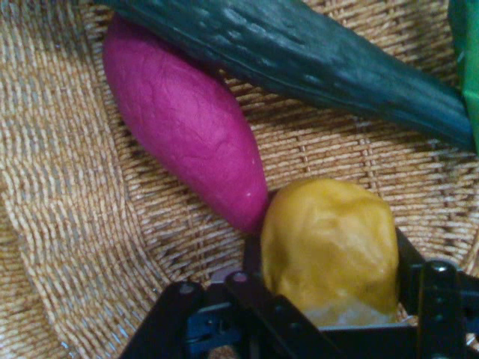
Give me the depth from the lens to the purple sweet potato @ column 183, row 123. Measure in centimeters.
16.9 centimeters.
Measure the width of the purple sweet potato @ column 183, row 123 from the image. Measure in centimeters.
3.9 centimeters.
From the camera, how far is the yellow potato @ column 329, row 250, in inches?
6.1 inches.
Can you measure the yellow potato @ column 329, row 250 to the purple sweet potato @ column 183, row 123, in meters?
0.070 meters.
